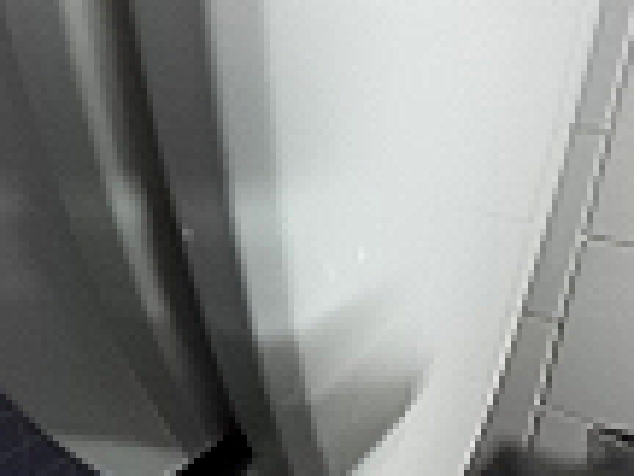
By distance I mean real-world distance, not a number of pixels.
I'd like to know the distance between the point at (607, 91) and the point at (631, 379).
9.1 inches

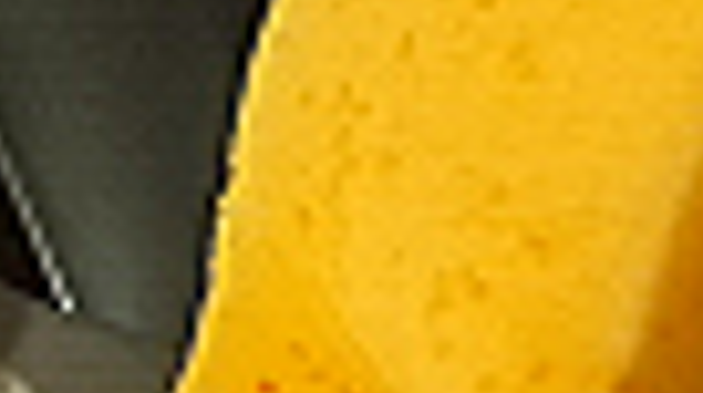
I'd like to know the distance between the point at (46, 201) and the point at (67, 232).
0.8 inches

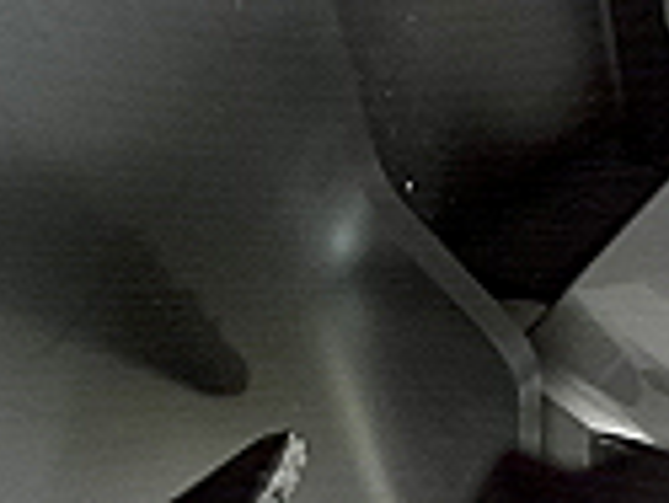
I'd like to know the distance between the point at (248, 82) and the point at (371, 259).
2.4 inches

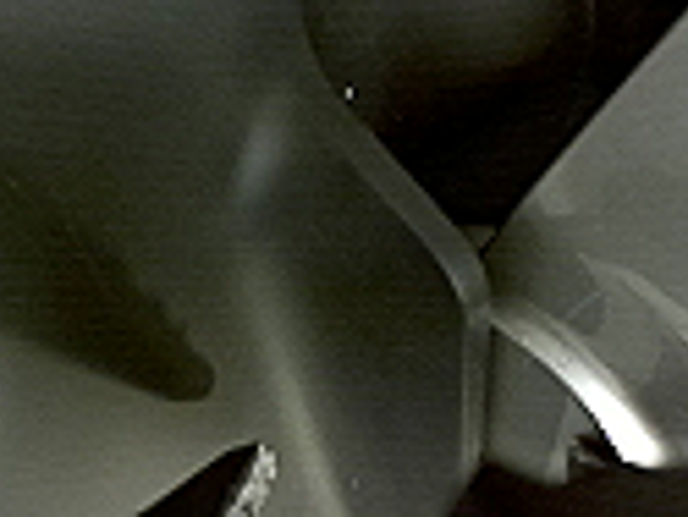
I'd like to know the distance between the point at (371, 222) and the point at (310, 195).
0.7 inches

